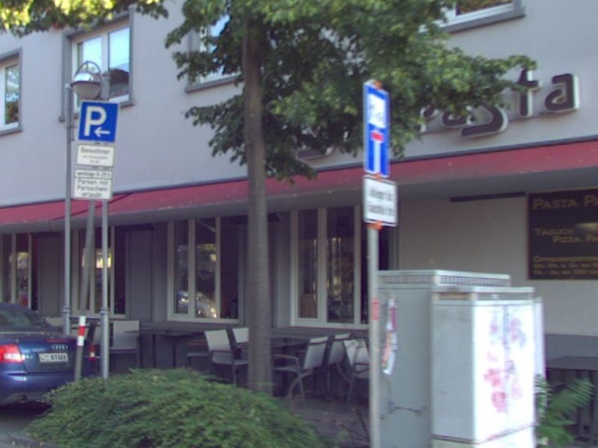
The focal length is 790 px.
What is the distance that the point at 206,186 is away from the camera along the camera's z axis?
1223 cm

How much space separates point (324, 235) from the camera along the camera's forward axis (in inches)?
455

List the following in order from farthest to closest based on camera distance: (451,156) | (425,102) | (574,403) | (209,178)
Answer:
(209,178)
(451,156)
(425,102)
(574,403)

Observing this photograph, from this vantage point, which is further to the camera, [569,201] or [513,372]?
[569,201]

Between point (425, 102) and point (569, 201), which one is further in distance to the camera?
point (569, 201)

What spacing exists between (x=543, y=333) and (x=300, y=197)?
128 inches

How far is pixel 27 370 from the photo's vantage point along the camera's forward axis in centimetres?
834

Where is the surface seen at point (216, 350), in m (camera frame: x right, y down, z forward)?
(-1.15, 1.70, 10.80)

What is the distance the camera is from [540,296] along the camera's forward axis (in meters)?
6.76

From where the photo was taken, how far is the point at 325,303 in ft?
37.7

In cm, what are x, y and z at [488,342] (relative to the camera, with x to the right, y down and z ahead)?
(132, 83, 588)

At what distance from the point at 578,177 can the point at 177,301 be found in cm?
747

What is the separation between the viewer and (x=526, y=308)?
6.47 metres

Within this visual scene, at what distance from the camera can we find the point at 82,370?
357 inches

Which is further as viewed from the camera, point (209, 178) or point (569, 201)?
point (209, 178)

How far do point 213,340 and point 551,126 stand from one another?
18.7 feet

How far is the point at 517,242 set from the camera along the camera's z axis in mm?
9810

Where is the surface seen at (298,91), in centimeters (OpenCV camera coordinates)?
(-3, -117, 729)

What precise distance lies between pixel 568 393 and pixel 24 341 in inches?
218

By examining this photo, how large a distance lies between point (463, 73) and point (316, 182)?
2630 mm

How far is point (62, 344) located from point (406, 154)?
4444 mm

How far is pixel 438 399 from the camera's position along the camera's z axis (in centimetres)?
971

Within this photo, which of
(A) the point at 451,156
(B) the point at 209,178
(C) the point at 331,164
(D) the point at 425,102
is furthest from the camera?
(B) the point at 209,178
